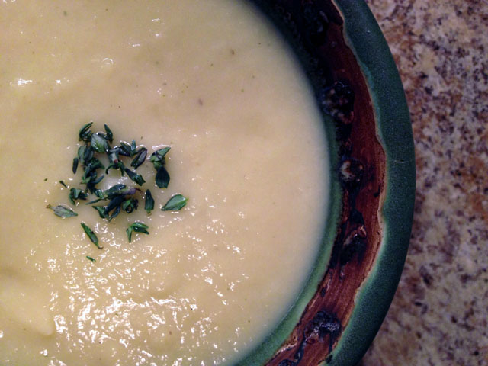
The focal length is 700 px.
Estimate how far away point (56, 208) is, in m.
0.173
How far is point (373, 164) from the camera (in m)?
0.167
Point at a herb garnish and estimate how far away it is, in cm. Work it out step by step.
Position in the image: (118, 191)
Edge pixels: (74, 162), (182, 207)
Apparent size = √((182 - 74)² + (207 - 162)²) = 117 px
True size ≈ 2.9 cm
Distance from the camera = focal length × true size / apparent size = 700 × 2.9 / 117 = 17.4 cm
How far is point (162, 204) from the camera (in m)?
0.177
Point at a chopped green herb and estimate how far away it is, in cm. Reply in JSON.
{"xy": [62, 210], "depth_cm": 17.3}
